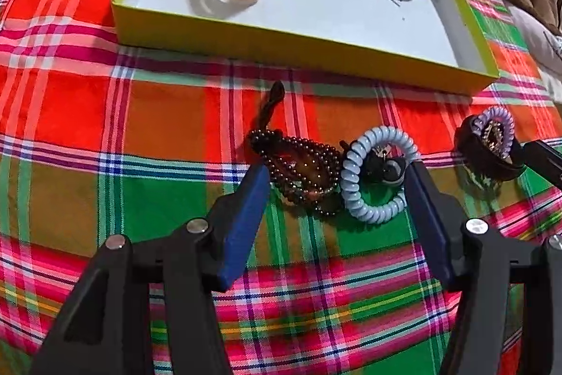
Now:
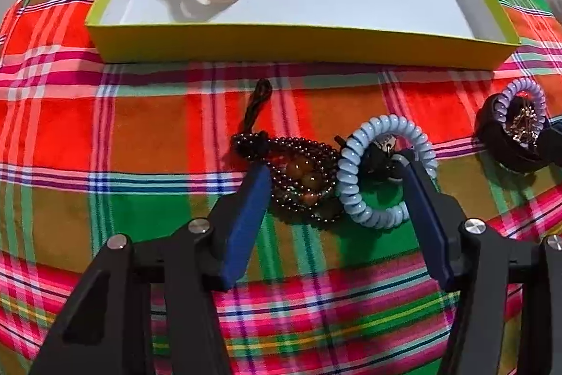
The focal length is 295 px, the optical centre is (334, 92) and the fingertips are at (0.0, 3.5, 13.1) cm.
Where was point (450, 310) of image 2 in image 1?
[429, 299]
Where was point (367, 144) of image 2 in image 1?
[369, 149]
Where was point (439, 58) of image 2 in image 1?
[428, 80]
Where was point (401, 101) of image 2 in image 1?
[395, 114]
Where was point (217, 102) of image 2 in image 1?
[235, 98]
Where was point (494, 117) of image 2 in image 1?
[474, 133]
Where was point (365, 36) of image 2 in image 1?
[368, 54]
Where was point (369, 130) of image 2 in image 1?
[372, 137]
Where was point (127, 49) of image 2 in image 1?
[146, 33]
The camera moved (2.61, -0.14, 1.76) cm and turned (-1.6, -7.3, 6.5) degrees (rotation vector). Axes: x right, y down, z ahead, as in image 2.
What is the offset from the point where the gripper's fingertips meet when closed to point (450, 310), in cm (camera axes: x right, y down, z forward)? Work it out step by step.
Match in image 1: (429, 299)
Lens distortion: noticeable, but triangulation still works here
Without the rotation = (429, 299) rotated by (1.6, 7.3, -6.5) degrees = (494, 283)
Shift in x = 494 - 450 = 44 px
Pixels from centre = 494 - 334 = 160 px
Depth = (focal length * move right - pixels from centre * move ahead) / shift = (295 * 2.61 - 160 * 1.76) / 44 = (769.95 - 281.6) / 44 = 488.35 / 44 = 11.1 cm
Right of the camera: about 5.9 cm
Down from the camera: about 11.0 cm
From the fingertips = (right, down, depth) - fingertips = (5.9, 11.0, 11.1) - (0.0, 3.5, 13.1) = (5.9, 7.5, -2.0) cm
Would the fingertips close on that exact spot? no
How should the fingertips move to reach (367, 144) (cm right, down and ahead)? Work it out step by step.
Match in image 1: (369, 149)
Lens distortion: small
Without the rotation = (369, 149) rotated by (1.6, 7.3, -6.5) degrees = (414, 135)
Shift in x = 414 - 367 = 47 px
Pixels from centre = 414 - 334 = 80 px
Depth = (focal length * move right - pixels from centre * move ahead) / shift = (295 * 2.61 - 80 * 1.76) / 47 = (769.95 - 140.8) / 47 = 629.15 / 47 = 13.4 cm
Right of the camera = (x - centre x) * depth / focal length = (367 - 334) * 13.4 / 295 = 1.5 cm
Down from the camera = (y - centre y) * depth / focal length = (144 - 92) * 13.4 / 295 = 2.4 cm
From the fingertips = (right, down, depth) - fingertips = (1.5, 2.4, 13.4) - (0.0, 3.5, 13.1) = (1.5, -1.1, 0.3) cm
Would the fingertips close on that exact spot? maybe
